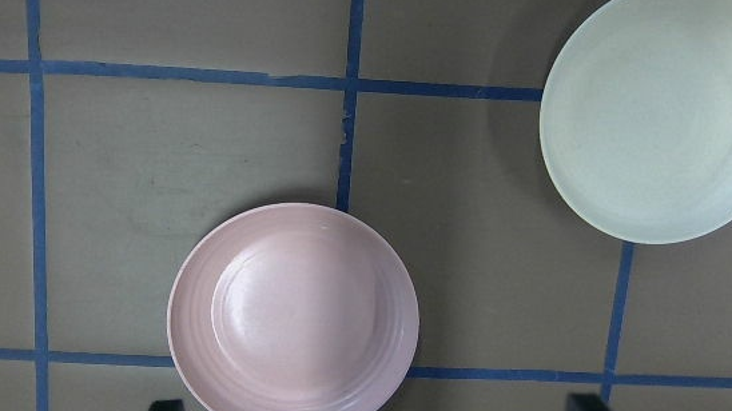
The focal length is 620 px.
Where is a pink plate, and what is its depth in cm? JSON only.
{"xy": [294, 303], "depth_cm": 51.9}
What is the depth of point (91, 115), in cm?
48.5
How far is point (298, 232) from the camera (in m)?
0.51
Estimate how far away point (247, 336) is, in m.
0.52
